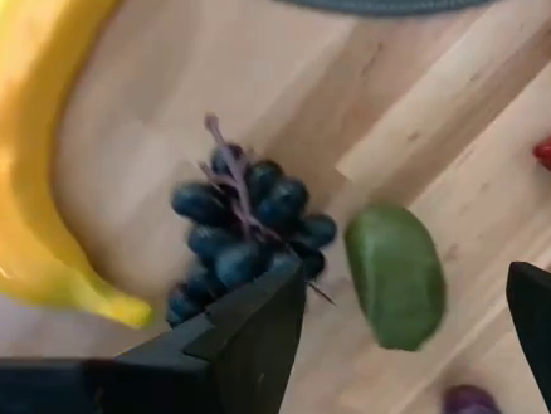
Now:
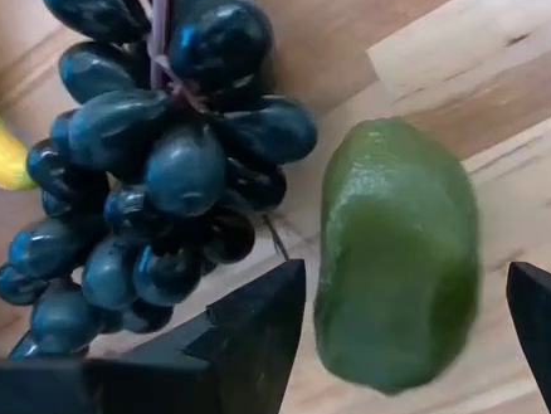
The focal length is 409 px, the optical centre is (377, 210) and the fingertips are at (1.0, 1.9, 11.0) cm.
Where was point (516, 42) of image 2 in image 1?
[413, 139]
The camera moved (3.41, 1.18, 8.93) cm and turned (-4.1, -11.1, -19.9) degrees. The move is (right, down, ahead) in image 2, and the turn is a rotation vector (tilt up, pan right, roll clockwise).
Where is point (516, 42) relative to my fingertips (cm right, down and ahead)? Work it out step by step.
In image 1: (413, 139)
Lens distortion: small
Corrected for the turn = (413, 139) rotated by (4.1, 11.1, 19.9) degrees = (524, 137)
Disparity in y = 137 − 42 = 95 px
Pixels from centre = 137 − 210 = -73 px
Depth = (focal length × move down − pixels from centre × move ahead) / disparity = (409 × 1.18 − (-73) × 8.93) / 95 = (482.62 − (-651.89)) / 95 = 1134.51 / 95 = 11.9 cm
Right of the camera = (x − centre x) × depth / focal length = (516 − 377) × 11.9 / 409 = 4.0 cm
Down from the camera = (y − centre y) × depth / focal length = (42 − 210) × 11.9 / 409 = -4.9 cm
Offset = (right, down, depth) − fingertips = (4.0, -4.9, 11.9) − (1.0, 1.9, 11.0) = (3.0, -6.8, 0.9) cm
Between the fingers? no
